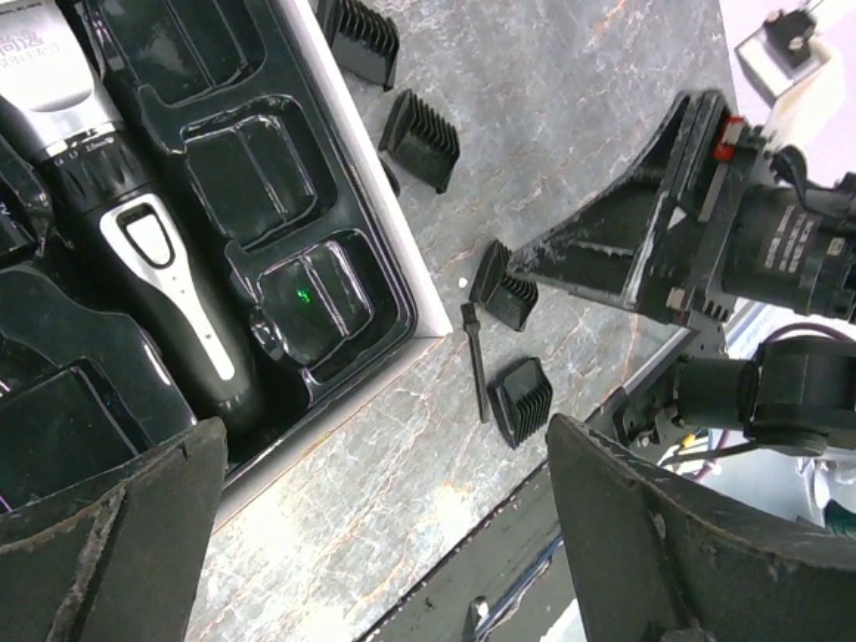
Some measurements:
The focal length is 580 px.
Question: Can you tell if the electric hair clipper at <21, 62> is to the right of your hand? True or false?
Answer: False

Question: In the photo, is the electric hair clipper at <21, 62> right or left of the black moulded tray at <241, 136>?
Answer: Left

